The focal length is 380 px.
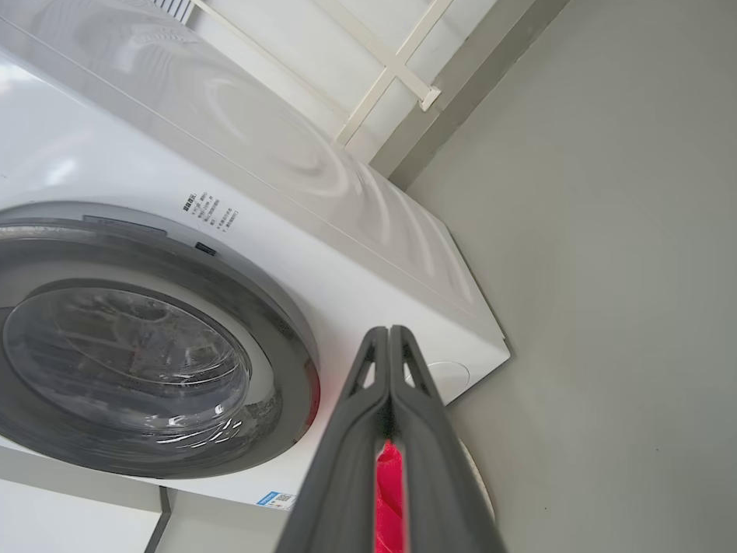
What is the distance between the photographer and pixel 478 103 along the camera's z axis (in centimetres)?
112.2

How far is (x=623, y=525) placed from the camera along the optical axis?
0.367m

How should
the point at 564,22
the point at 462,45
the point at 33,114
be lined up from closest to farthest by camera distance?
1. the point at 33,114
2. the point at 564,22
3. the point at 462,45

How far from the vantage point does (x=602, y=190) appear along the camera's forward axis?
0.614 metres

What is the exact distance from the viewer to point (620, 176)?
59.6 cm

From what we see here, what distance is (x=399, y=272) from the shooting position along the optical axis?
50.5 centimetres

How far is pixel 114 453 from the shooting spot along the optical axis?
58.5 cm

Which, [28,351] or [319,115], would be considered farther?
[319,115]

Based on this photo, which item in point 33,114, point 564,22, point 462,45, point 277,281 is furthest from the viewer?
point 462,45

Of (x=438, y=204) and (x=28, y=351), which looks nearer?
(x=28, y=351)

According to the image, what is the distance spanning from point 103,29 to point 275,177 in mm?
239

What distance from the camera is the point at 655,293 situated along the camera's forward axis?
0.462 metres

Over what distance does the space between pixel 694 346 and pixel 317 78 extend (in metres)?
1.204

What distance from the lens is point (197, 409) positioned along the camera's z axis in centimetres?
60.5

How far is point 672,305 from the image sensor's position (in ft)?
1.441

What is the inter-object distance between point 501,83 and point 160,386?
110.6 centimetres

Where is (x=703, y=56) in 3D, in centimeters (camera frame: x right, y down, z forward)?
(51.1, -33.7, 57.3)

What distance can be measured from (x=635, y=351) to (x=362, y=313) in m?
0.338

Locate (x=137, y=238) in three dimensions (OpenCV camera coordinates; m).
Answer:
(-0.218, -0.035, 0.366)

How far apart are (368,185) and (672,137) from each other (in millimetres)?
469

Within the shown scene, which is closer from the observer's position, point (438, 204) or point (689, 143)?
point (689, 143)

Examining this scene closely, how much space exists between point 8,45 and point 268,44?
39.51 inches

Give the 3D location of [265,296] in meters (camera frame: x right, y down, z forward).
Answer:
(-0.110, 0.022, 0.409)
